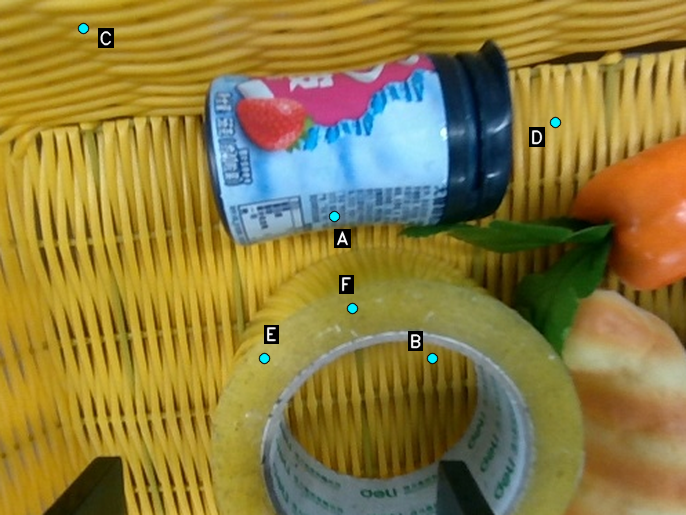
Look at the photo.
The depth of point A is fifteen centimetres.
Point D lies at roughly nineteen centimetres from the camera.
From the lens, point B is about twenty-one centimetres away.
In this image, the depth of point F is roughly fifteen centimetres.
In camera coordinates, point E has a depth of fifteen centimetres.
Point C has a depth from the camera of thirteen centimetres.
